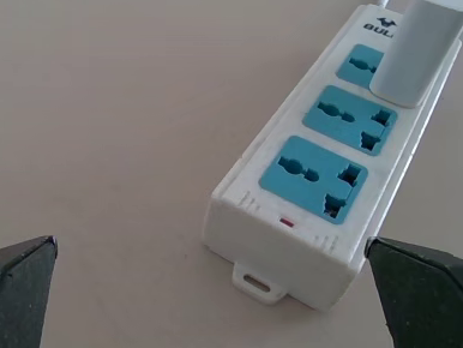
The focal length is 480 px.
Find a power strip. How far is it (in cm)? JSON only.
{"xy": [294, 213], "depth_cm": 16.9}
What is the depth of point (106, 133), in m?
0.247
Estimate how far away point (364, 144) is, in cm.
19.8
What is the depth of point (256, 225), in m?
0.171
